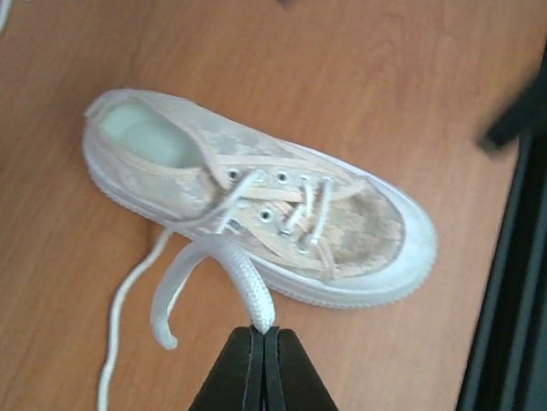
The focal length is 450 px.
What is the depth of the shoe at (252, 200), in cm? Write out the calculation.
Actual span ≈ 22.5 cm
Edge pixels: (95, 181), (431, 223)
Apparent span = sqrt((431 - 95)^2 + (223 - 181)^2) = 339 px
Distance = focal length * actual span / apparent span = 450 * 22.5 / 339 = 29.9 cm
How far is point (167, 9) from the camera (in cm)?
36.6
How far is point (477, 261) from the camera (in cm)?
34.8
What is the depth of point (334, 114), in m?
0.362
